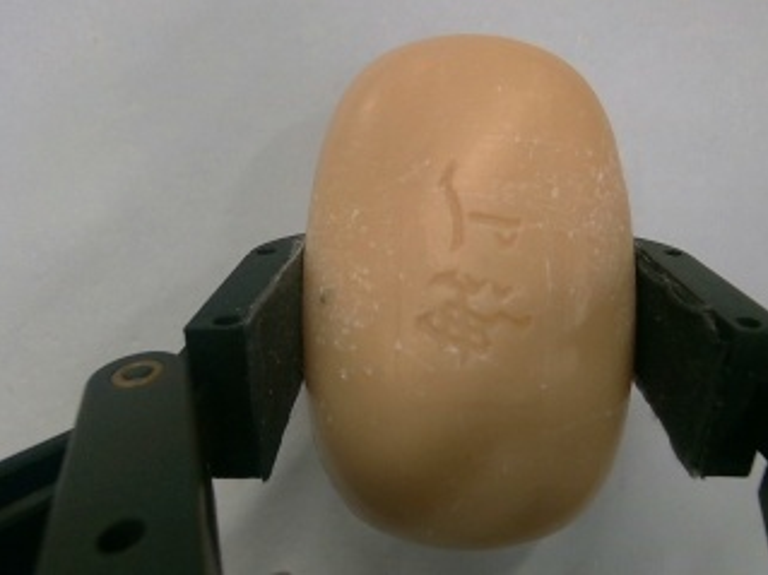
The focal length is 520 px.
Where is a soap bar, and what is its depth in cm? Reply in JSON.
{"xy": [468, 261], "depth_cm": 7.8}
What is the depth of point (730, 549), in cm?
11.7
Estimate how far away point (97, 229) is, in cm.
12.5
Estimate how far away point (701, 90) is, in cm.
13.5
